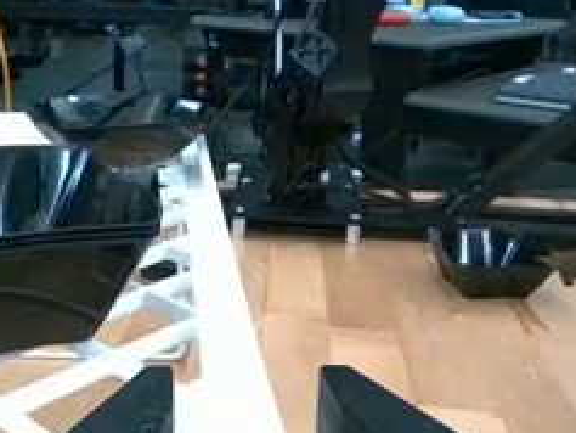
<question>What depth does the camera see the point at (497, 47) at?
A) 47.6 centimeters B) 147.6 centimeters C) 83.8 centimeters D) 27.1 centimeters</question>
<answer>B</answer>
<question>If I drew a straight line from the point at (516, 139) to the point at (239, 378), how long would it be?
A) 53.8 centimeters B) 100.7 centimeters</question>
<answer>B</answer>
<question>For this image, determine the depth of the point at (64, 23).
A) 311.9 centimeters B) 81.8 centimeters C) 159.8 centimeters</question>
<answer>A</answer>
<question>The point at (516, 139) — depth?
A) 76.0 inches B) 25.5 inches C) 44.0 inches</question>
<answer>C</answer>
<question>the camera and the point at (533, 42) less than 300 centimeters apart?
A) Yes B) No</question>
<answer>A</answer>
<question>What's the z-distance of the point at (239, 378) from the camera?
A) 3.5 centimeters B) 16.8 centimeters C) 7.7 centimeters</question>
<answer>B</answer>
